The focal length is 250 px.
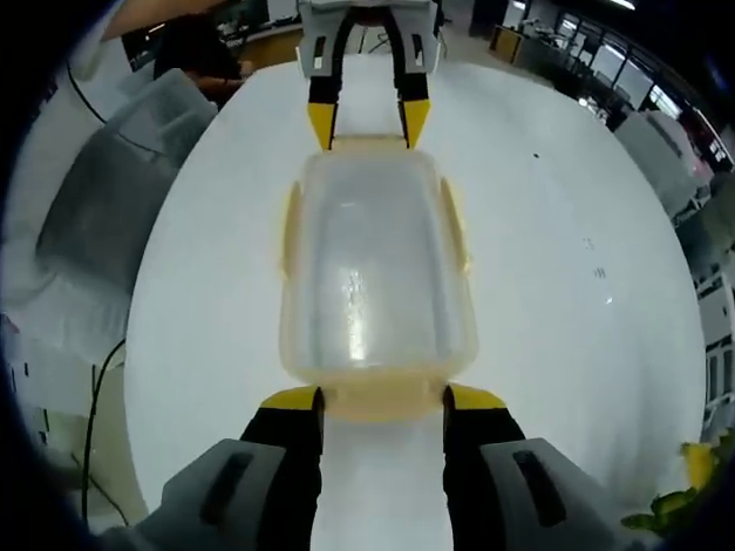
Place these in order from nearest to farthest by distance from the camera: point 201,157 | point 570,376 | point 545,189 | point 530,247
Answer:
point 570,376, point 530,247, point 545,189, point 201,157

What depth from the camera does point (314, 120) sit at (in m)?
0.16

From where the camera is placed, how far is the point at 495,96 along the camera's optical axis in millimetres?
391

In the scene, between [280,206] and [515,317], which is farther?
[280,206]

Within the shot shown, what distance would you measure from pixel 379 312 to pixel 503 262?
5.44 inches

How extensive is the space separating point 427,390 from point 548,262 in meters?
0.21

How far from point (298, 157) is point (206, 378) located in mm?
274

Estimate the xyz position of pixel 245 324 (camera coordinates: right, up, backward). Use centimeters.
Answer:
(-11.0, -4.3, -20.1)

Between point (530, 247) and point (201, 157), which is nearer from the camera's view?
point (530, 247)

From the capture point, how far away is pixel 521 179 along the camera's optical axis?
0.893 feet

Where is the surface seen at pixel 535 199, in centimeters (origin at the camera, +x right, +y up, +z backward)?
(21.6, 9.9, -25.8)

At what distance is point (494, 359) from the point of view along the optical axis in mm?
184

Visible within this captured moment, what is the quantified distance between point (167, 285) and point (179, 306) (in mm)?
40

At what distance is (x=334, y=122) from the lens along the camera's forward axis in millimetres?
166

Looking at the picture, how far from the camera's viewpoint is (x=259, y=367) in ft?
0.61

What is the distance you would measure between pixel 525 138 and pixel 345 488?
533 mm

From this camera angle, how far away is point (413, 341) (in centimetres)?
17.5

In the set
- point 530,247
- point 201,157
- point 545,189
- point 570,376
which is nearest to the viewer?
point 570,376

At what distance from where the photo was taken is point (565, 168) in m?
0.29

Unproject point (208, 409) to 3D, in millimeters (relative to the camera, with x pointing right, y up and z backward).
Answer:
(-146, -121, -167)

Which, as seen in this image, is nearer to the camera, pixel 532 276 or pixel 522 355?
pixel 522 355

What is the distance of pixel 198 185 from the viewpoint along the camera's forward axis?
0.28 meters

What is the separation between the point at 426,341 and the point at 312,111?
0.636 ft
